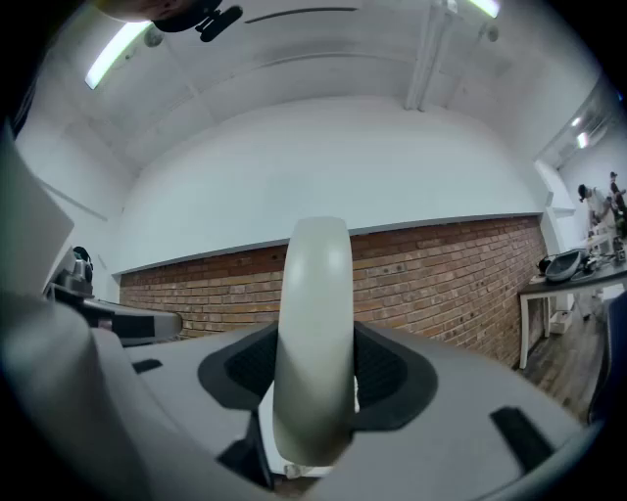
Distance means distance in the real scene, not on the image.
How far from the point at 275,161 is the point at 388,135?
89.3 cm

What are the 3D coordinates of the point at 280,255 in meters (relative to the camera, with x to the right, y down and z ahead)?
(-0.211, 0.033, 0.884)

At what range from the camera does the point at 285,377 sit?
83mm

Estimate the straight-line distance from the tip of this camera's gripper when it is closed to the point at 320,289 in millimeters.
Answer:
28

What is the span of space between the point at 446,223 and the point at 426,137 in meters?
0.789

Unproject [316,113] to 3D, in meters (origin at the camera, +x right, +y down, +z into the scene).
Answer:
(0.014, -1.226, 1.035)

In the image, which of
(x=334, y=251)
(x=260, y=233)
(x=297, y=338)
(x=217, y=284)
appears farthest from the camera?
(x=217, y=284)

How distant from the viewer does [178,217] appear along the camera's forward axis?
0.847m

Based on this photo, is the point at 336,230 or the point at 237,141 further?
the point at 237,141

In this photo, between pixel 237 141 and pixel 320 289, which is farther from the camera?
pixel 237 141

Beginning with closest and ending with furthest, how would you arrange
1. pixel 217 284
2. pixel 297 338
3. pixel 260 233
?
pixel 297 338, pixel 260 233, pixel 217 284

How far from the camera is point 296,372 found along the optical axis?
0.082 meters

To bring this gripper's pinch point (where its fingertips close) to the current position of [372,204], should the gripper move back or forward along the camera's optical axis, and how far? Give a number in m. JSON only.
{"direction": "forward", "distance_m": 0.656}

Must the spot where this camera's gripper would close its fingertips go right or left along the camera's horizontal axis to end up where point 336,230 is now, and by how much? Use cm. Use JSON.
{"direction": "right", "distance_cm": 2.6}

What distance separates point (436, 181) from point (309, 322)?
117.9 cm

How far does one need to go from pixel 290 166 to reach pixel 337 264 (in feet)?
3.119

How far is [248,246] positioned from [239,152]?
75.7 centimetres

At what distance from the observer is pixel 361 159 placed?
0.855 m

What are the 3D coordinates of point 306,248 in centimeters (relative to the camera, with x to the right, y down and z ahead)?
(-0.7, -0.2, 11.8)

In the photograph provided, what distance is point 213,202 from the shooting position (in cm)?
84.2

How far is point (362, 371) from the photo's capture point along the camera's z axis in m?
0.080

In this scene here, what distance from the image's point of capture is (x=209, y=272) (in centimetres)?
90.4

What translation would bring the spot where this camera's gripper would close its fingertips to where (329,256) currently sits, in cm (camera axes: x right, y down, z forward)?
(1.8, -4.8, 0.5)

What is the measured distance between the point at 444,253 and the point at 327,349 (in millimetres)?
1085

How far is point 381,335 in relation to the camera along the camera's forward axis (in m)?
0.077

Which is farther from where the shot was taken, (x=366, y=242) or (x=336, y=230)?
(x=366, y=242)

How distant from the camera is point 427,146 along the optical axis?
2.858 feet
